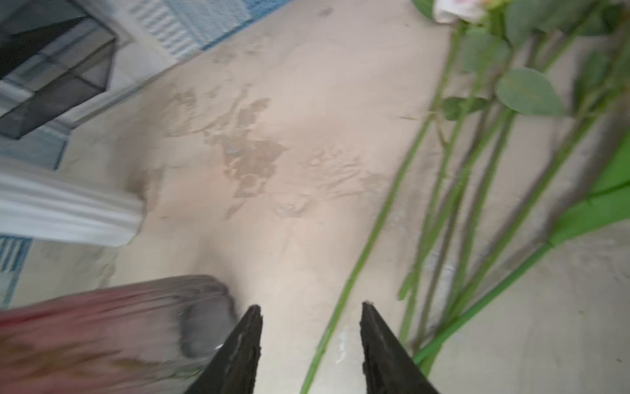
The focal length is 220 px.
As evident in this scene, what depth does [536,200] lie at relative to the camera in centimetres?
17.0

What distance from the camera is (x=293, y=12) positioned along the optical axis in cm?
36.5

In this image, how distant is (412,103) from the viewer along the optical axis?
235 millimetres

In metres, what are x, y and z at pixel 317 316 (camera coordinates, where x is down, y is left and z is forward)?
(0.108, -0.006, 0.209)

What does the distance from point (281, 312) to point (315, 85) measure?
0.858ft

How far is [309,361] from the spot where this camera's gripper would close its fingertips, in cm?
14.0

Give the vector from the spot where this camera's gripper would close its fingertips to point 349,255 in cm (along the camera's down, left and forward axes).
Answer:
(0.5, -3.8, 12.0)

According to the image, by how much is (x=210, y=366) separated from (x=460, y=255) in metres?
0.190

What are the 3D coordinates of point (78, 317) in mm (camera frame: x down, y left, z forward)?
(73, 147, 139)

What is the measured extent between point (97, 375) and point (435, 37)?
39.9 centimetres

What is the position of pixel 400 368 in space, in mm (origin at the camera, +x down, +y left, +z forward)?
(46, -25, 62)

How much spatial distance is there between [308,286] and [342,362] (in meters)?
0.065

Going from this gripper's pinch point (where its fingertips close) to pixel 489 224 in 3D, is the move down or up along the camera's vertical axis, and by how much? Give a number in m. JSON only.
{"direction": "up", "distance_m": 0.028}

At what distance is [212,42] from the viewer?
1.516ft

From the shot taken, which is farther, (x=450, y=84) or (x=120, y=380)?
(x=450, y=84)

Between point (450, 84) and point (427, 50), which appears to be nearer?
point (450, 84)

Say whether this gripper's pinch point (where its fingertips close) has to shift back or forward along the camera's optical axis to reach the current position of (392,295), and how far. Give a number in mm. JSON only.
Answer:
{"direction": "forward", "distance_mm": 96}

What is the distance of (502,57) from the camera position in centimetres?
20.5

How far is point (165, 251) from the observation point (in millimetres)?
316

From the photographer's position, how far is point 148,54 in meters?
0.476

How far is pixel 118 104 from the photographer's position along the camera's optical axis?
1.746ft

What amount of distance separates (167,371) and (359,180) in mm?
222

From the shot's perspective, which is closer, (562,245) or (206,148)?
(562,245)

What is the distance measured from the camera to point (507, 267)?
16.6 cm

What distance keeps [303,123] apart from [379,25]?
15.5 centimetres

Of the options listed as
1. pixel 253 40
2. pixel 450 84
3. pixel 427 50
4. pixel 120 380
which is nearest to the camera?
pixel 120 380

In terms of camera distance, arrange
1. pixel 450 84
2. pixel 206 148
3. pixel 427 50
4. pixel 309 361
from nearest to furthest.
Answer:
pixel 309 361 < pixel 450 84 < pixel 427 50 < pixel 206 148
